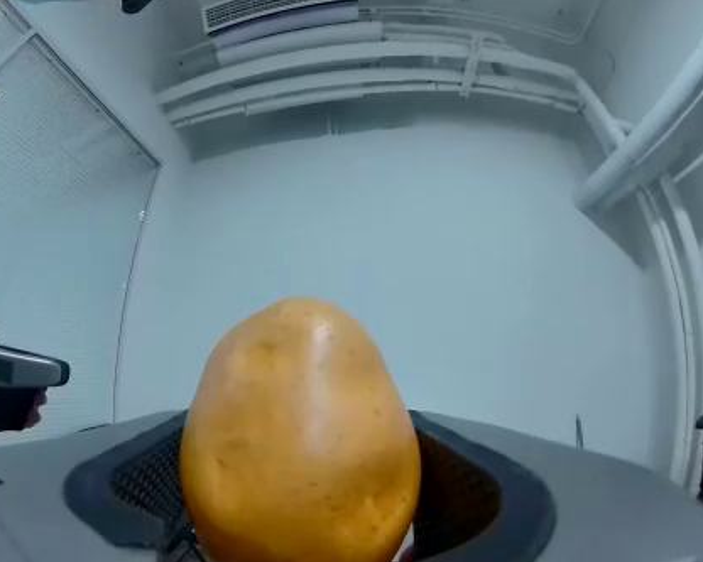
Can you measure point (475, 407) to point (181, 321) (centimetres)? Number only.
175.8
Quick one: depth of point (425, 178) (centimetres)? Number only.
161.5
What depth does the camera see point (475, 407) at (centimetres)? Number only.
120.5
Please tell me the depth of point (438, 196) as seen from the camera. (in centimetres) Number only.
156.9
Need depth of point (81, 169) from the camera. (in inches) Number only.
31.7
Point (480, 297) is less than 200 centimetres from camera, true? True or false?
true
